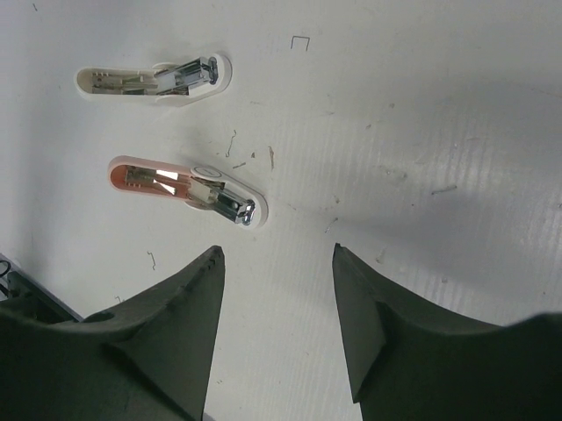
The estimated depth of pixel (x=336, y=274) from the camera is 0.141 m.
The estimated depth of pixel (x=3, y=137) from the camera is 0.512 m.
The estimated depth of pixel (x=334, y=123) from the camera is 0.207 m.
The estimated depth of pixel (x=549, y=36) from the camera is 0.147 m.
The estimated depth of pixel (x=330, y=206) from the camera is 0.214 m.
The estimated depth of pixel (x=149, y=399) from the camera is 0.070 m.
